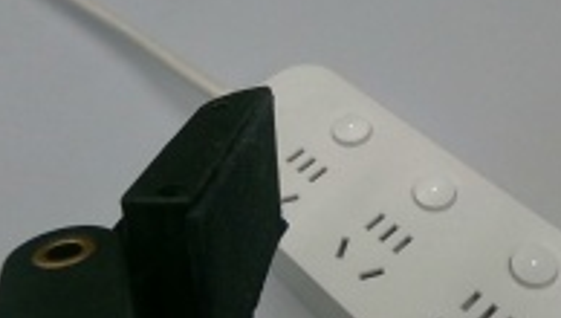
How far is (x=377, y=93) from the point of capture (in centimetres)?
29.0

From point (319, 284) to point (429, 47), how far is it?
0.15m

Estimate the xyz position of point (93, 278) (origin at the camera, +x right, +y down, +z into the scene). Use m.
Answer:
(-0.020, 0.013, 0.074)

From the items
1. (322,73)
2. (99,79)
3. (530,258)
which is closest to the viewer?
(530,258)

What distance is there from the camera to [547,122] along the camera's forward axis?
25.9 centimetres

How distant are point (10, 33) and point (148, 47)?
3.65 inches

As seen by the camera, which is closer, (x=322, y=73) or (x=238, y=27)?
(x=322, y=73)

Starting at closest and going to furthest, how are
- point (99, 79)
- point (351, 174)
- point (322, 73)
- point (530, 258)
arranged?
point (530, 258) < point (351, 174) < point (322, 73) < point (99, 79)

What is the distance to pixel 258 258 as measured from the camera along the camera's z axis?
0.10 metres

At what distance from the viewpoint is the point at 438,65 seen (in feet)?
0.97

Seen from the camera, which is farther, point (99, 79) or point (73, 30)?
point (73, 30)

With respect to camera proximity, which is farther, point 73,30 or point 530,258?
point 73,30

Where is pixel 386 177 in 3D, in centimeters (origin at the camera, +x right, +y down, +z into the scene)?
(3.8, 0.7, 22.0)

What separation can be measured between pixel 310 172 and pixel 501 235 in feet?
0.23

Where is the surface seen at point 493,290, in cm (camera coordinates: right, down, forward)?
(6.5, 4.1, 18.4)

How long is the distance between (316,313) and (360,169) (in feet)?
0.17

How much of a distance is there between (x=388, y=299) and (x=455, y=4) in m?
0.19

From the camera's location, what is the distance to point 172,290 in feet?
0.27

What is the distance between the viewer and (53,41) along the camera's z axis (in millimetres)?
360

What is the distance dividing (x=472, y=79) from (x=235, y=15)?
0.13 metres

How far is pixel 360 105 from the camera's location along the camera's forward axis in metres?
0.24

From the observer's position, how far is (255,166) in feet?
0.33

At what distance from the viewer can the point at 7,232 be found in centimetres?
28.1
